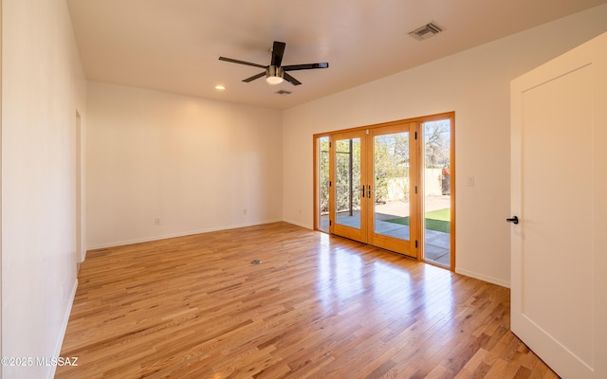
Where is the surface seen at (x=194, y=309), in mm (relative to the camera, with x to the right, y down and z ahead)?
(-1104, 1220, 2699)

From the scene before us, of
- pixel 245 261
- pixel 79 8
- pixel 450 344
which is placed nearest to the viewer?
pixel 450 344

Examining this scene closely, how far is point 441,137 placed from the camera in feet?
13.2

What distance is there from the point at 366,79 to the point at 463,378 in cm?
425

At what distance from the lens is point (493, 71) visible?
10.6 feet

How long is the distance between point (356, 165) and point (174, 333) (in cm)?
404

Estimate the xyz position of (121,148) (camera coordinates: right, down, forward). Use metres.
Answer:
(-3.39, -0.77, 4.95)

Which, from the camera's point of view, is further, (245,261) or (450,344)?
(245,261)

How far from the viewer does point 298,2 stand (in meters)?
2.49

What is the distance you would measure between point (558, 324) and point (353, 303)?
160cm

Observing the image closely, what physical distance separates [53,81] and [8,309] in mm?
1806

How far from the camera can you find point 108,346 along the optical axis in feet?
6.97

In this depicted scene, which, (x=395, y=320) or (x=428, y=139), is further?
(x=428, y=139)

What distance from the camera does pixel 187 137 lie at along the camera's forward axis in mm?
5641

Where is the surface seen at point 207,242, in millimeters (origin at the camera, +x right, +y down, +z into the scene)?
(-1864, 1019, 5141)

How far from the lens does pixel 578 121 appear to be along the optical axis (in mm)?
1719

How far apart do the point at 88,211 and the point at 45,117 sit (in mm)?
3671

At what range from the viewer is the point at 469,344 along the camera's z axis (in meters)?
2.14

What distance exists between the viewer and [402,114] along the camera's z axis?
14.0 ft

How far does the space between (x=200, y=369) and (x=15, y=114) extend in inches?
72.8

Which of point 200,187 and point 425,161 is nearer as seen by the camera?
point 425,161

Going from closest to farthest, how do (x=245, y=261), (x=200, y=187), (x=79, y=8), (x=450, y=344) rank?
(x=450, y=344), (x=79, y=8), (x=245, y=261), (x=200, y=187)

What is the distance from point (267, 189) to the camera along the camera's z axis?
22.6 feet
